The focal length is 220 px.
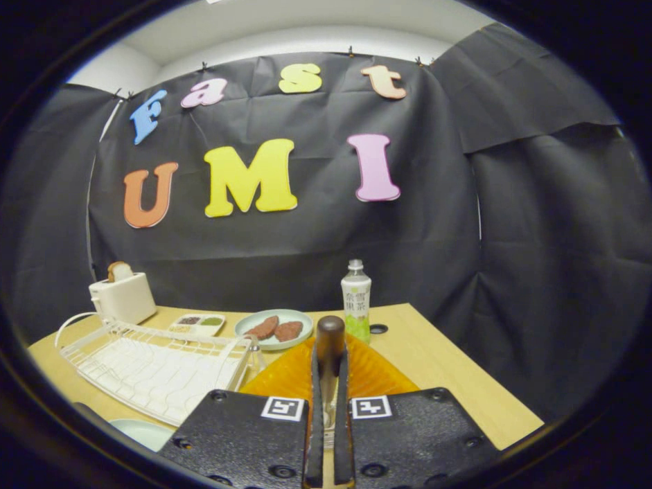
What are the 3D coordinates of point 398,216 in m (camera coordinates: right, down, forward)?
(0.259, -0.116, 0.763)

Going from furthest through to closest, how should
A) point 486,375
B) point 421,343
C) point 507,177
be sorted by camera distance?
point 507,177
point 421,343
point 486,375

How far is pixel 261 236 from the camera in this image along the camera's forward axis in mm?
745

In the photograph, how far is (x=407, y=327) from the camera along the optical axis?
20.81 inches

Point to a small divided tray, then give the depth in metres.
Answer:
[197, 324], 0.536 metres

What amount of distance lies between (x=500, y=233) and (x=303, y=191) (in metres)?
0.741

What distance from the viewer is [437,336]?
446mm

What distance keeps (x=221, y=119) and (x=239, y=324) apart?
883 millimetres

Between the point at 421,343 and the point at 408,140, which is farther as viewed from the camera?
the point at 408,140

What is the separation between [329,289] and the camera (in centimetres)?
76.1

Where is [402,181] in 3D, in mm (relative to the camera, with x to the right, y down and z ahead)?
(278, -268, 757)

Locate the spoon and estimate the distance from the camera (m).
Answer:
[330, 341], 0.101 m

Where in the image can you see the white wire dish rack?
(150, 364)

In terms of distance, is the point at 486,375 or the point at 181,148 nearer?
the point at 486,375

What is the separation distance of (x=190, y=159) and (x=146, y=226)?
363 mm

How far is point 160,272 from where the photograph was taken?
2.350 feet

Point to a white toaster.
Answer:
[122,295]

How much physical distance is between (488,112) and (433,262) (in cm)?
74.5

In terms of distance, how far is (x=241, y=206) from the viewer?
2.429 feet

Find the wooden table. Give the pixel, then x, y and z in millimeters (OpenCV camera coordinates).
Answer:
(455, 381), at (217, 264, 254)

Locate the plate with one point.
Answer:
(143, 431)

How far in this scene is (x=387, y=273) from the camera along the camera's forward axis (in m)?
0.768

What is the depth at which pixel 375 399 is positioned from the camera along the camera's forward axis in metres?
0.060
